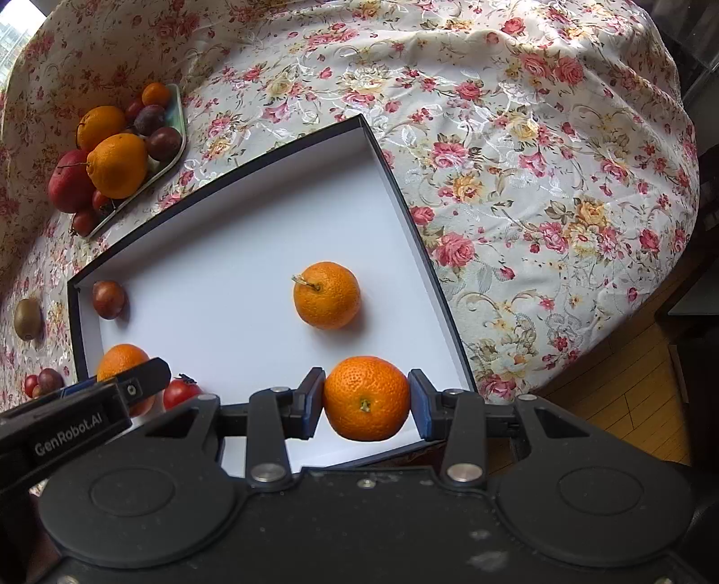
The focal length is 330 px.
(1) What's the camera depth reading for point (166, 431)?
Solution: 6.8 centimeters
(2) What's the camera depth reading for point (535, 206)?
Solution: 23.0 centimeters
(3) What's the camera depth reading for point (251, 177)?
Solution: 23.7 centimeters
(4) What's the camera depth reading for point (281, 33)?
Solution: 30.7 centimeters
